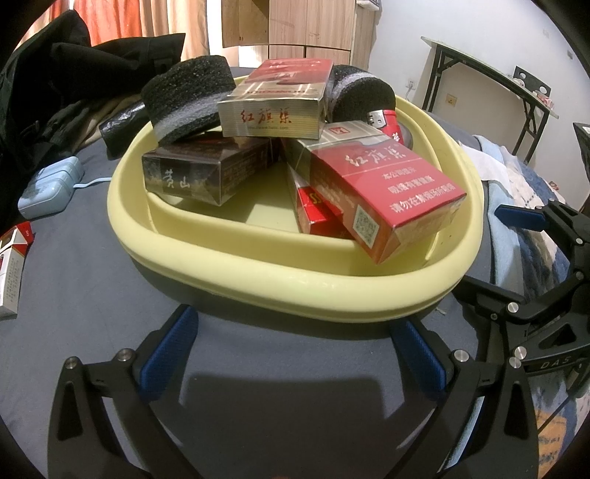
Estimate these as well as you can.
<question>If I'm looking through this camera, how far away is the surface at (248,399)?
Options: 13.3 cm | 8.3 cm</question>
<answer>8.3 cm</answer>
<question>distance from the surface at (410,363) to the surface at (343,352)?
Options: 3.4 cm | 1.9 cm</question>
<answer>3.4 cm</answer>
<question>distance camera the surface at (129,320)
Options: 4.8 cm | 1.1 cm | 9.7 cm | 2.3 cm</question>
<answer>9.7 cm</answer>
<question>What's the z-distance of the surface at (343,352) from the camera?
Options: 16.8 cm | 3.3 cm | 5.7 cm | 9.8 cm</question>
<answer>9.8 cm</answer>
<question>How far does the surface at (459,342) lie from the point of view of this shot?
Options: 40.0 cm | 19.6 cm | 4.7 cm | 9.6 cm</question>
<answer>9.6 cm</answer>
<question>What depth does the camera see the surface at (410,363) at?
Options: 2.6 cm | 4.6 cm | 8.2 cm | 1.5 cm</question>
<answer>8.2 cm</answer>
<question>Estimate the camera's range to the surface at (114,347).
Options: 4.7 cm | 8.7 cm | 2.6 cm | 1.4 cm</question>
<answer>8.7 cm</answer>
